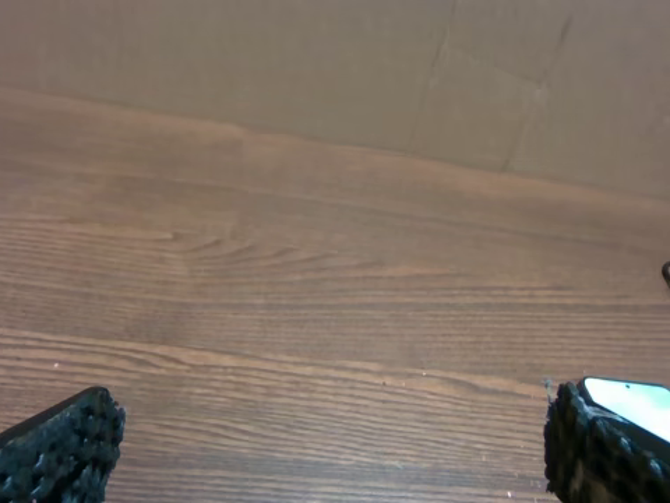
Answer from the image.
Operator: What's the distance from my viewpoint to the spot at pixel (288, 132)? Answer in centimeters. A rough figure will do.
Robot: Maybe 61 cm.
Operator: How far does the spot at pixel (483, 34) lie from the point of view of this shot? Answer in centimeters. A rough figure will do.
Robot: I'd say 55 cm.
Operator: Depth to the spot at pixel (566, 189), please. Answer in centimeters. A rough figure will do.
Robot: Roughly 64 cm.
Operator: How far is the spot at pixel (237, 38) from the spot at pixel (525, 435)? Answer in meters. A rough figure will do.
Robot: It comes to 0.51 m.
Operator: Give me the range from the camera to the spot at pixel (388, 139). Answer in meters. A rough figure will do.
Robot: Approximately 0.62 m.
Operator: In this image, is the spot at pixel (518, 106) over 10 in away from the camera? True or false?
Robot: true
